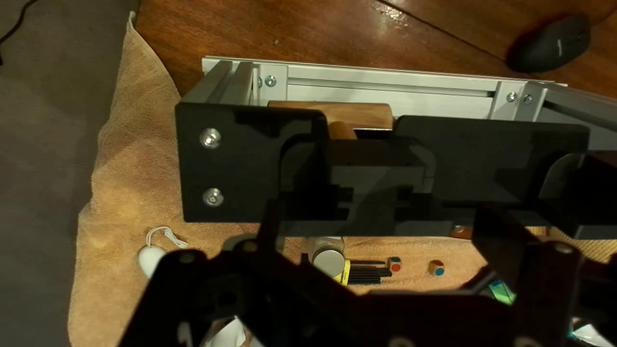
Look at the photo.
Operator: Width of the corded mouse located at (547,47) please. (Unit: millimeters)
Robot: I'd say 57 mm.
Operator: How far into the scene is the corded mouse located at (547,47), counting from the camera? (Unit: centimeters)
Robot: Approximately 45.6 cm.
